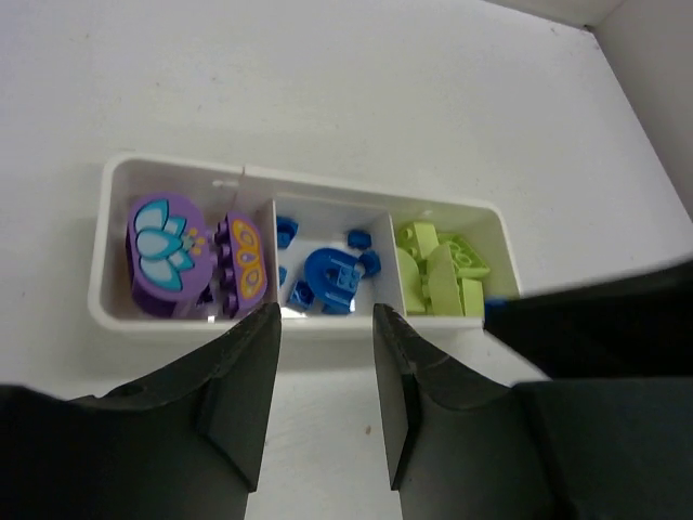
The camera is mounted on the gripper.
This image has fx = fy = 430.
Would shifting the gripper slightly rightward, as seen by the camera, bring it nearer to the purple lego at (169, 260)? no
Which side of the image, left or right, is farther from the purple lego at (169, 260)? right
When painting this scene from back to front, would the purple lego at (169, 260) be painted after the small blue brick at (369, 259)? yes
